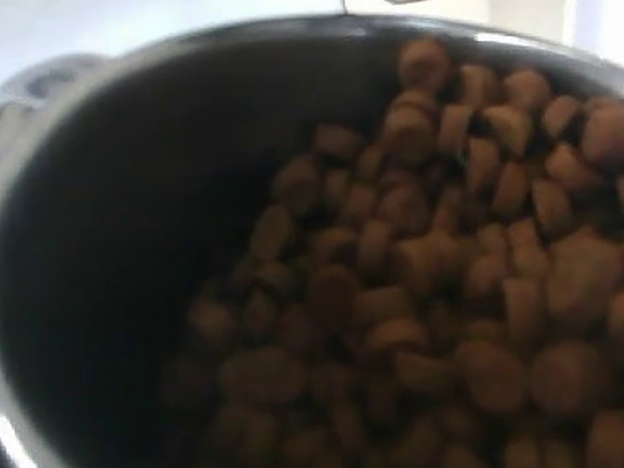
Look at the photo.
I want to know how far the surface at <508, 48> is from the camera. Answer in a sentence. From where the picture was taken, the surface at <508, 48> is about 109 millimetres away.
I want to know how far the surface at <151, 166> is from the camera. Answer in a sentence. From where the picture was taken, the surface at <151, 166> is about 107 millimetres away.
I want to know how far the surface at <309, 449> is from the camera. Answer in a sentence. From where the picture was taken, the surface at <309, 449> is about 83 millimetres away.
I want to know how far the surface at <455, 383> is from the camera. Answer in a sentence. From where the picture was taken, the surface at <455, 383> is about 88 millimetres away.
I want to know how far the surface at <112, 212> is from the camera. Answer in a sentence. From where the picture was taken, the surface at <112, 212> is about 103 millimetres away.
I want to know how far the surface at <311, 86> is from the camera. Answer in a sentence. From where the picture was taken, the surface at <311, 86> is about 114 millimetres away.
